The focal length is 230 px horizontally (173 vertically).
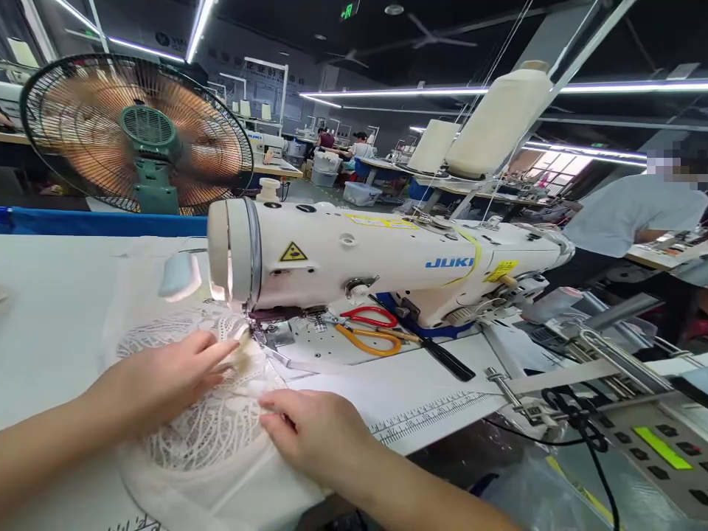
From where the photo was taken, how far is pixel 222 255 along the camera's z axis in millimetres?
148

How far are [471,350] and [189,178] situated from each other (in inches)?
40.59

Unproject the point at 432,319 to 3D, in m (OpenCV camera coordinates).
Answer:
(0.120, 0.111, 0.377)

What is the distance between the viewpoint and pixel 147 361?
0.610 feet

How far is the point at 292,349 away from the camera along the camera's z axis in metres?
0.315

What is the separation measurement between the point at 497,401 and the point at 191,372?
387 mm

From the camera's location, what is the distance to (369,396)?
0.940ft

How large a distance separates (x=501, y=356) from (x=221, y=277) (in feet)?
1.524

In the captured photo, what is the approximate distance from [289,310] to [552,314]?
1.926 feet

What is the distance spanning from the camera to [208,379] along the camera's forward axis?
0.739 feet

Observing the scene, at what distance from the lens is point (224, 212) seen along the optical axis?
153mm

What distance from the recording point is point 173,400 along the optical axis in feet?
0.581

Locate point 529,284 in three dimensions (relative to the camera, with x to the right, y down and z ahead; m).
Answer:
(0.246, 0.035, 0.355)

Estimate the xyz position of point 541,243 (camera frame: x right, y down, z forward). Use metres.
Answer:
(0.259, -0.041, 0.352)

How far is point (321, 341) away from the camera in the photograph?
13.54 inches

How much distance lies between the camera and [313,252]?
0.566 feet

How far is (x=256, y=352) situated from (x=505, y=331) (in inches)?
16.87

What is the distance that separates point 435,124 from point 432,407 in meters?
0.578
